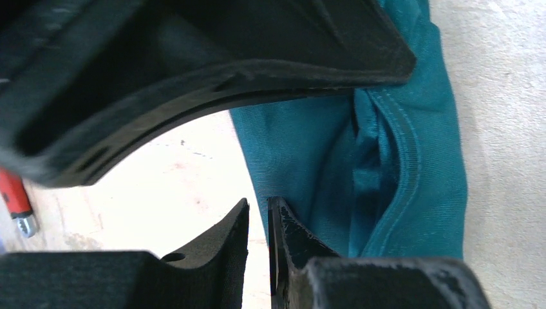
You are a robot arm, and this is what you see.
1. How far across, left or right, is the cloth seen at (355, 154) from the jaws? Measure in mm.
right: 44mm
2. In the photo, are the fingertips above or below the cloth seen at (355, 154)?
below
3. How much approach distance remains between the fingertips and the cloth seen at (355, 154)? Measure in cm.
0.6cm
